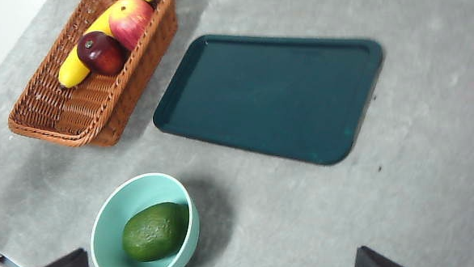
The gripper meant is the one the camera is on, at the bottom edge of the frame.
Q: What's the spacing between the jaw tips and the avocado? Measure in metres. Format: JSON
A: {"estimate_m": 0.257}
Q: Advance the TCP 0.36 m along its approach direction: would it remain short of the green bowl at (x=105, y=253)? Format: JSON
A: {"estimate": false}
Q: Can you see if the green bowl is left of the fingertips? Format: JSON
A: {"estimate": true}
